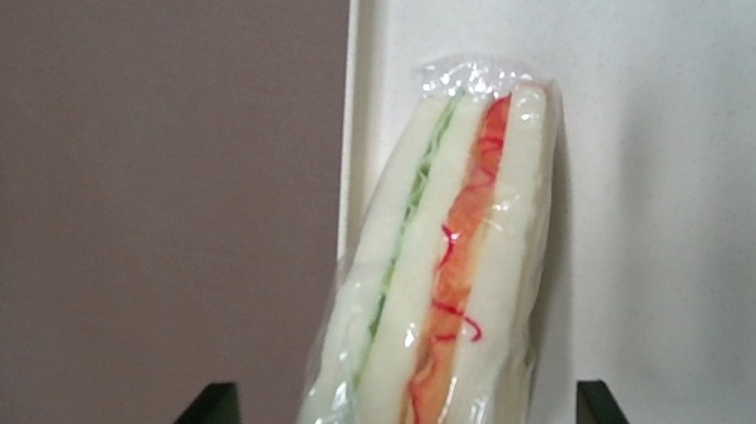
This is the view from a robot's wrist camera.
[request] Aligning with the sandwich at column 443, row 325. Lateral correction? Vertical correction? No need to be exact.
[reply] 0.01 m to the right / 0.02 m up.
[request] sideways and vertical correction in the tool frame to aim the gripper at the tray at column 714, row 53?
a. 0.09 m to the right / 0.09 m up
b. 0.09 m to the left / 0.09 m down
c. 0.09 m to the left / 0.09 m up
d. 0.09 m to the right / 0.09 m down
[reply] a. 0.09 m to the right / 0.09 m up
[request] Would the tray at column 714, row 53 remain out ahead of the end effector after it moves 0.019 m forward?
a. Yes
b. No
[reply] a. Yes
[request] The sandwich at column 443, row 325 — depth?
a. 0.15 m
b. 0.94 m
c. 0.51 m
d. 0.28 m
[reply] a. 0.15 m
